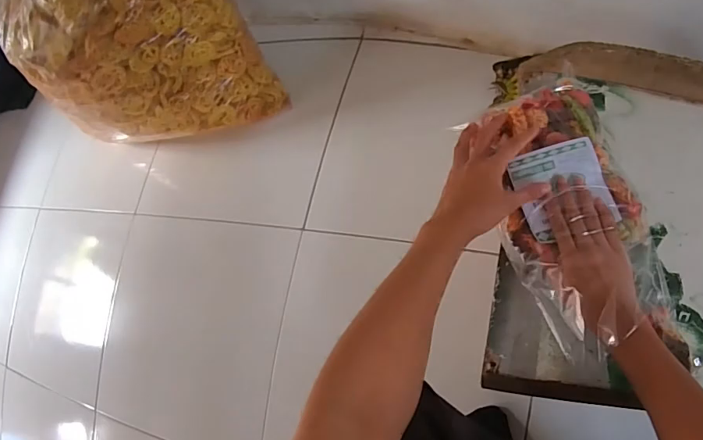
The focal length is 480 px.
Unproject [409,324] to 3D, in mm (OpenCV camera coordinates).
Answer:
(40, 72, 327)

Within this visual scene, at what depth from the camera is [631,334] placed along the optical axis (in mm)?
349

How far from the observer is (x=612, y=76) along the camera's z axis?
51.1 centimetres

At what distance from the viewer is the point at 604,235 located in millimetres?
423

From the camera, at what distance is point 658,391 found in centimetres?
29.7

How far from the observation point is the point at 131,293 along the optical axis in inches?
35.17

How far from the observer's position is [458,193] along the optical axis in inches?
17.35

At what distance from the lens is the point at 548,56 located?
0.54 metres

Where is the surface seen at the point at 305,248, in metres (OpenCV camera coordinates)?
(-0.075, 0.044, 0.783)

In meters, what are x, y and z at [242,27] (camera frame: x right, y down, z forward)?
(-0.211, -0.354, 0.817)

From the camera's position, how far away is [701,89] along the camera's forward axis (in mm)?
464

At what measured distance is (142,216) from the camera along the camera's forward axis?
0.93 meters

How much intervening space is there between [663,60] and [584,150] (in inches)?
6.67

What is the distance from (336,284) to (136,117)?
464mm
